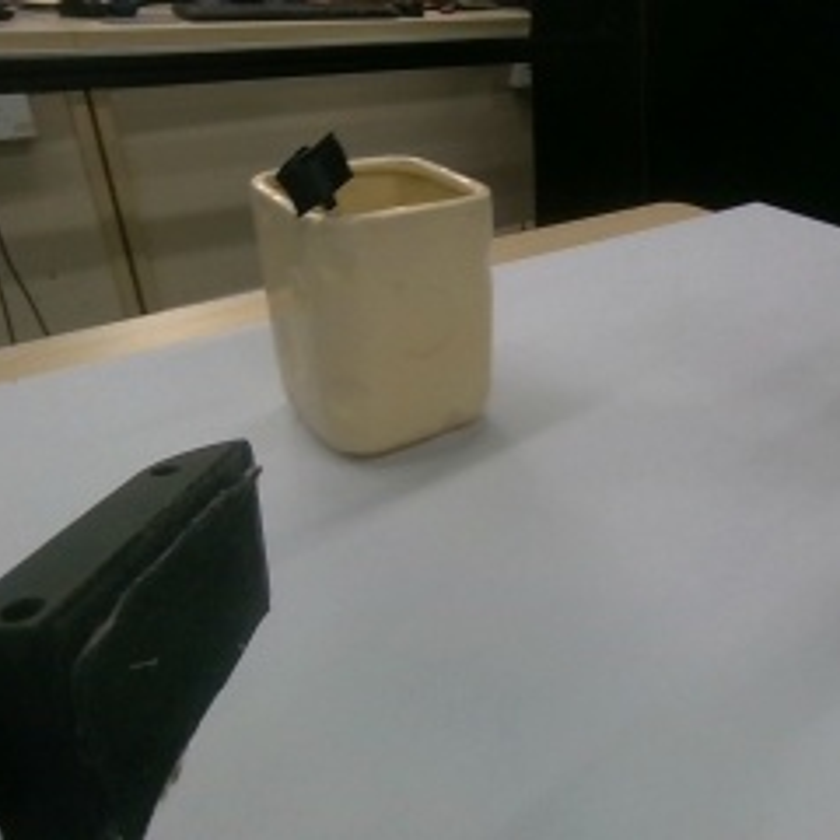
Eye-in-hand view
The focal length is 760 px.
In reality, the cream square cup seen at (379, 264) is 9 cm wide.
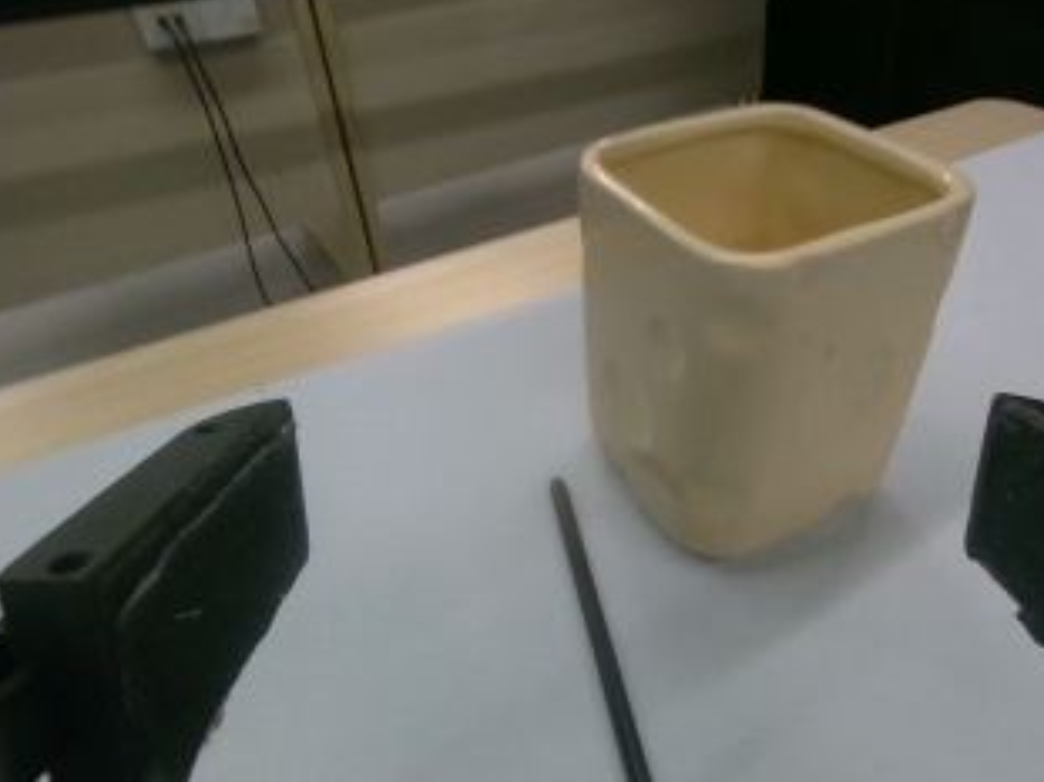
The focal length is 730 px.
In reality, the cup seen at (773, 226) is 10 cm wide.
